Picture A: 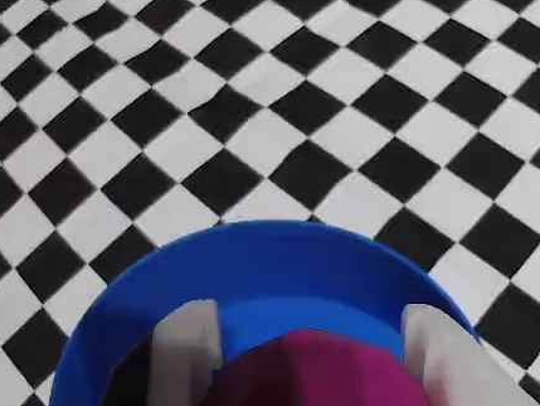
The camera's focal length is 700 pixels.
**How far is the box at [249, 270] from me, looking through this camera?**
~0.184 metres

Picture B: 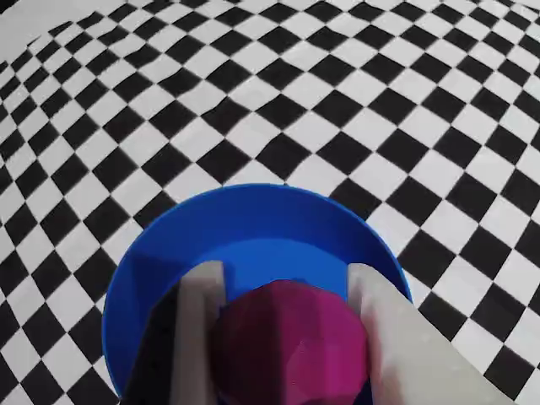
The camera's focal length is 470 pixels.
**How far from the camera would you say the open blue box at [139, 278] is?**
~0.158 metres

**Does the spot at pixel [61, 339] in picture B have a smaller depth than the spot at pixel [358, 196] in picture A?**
Yes

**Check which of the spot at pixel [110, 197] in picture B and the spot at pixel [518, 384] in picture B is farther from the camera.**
The spot at pixel [110, 197] in picture B

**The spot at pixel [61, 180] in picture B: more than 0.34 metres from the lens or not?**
No

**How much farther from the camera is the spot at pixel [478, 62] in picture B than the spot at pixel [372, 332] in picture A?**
0.061 metres

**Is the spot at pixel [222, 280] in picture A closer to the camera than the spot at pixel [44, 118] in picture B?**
Yes

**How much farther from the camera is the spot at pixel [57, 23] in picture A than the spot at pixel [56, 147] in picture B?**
0.054 metres

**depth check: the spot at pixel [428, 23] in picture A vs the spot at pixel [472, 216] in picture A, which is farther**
The spot at pixel [428, 23] in picture A

